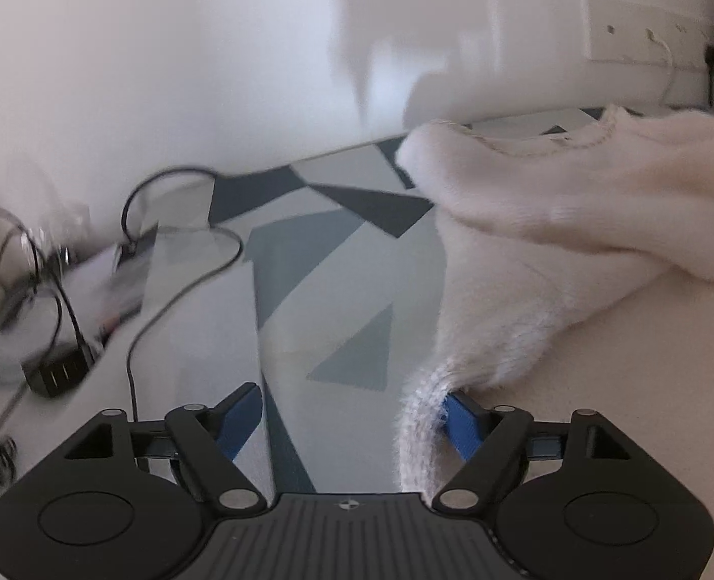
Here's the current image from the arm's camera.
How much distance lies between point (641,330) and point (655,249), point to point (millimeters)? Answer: 46 mm.
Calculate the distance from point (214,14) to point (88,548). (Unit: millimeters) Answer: 417 mm.
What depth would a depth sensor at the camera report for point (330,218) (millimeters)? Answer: 305 mm.
